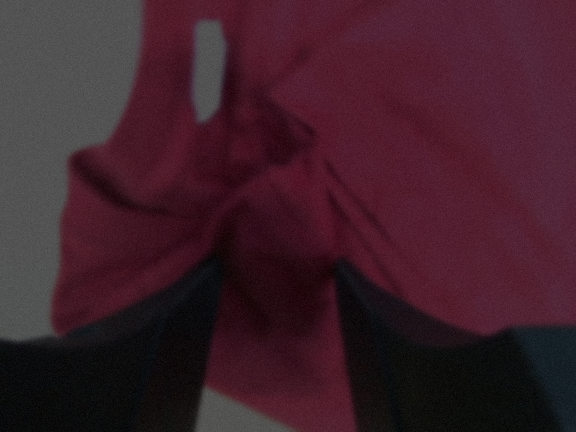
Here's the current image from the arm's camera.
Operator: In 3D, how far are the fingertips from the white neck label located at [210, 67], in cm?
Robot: approx. 8.1 cm
